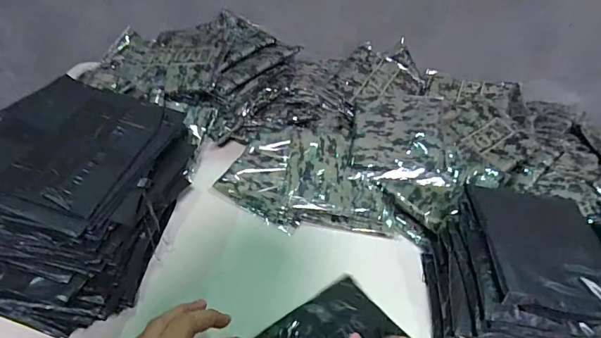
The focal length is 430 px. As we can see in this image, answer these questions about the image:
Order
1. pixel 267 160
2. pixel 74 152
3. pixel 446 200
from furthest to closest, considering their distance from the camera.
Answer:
pixel 267 160 > pixel 446 200 > pixel 74 152

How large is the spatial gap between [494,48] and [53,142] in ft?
2.111

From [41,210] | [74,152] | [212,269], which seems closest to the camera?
[41,210]

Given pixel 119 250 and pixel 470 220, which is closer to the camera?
pixel 119 250

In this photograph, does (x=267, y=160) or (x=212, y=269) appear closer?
(x=212, y=269)

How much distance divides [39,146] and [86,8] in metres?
0.536

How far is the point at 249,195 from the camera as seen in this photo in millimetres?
557

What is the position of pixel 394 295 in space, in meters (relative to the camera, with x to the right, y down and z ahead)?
(0.106, 0.142, 0.479)

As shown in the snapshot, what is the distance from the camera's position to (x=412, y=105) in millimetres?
604

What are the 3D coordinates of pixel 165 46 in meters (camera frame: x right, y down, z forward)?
(-0.205, -0.186, 0.647)

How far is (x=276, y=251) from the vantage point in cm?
50.6

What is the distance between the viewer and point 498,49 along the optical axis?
0.691 metres

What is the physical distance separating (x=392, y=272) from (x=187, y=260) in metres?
0.237

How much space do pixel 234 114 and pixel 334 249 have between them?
23.3 cm

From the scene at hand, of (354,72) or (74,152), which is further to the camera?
(354,72)

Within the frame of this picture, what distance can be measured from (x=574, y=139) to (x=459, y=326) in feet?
1.242

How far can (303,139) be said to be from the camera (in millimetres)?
577

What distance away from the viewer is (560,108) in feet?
2.175

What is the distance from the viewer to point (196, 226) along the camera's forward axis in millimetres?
515

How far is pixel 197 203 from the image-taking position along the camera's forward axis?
543mm

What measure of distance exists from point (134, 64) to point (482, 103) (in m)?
0.529

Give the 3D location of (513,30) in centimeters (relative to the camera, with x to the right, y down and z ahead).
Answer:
(33.9, -22.0, 67.7)

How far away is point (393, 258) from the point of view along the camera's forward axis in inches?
20.33
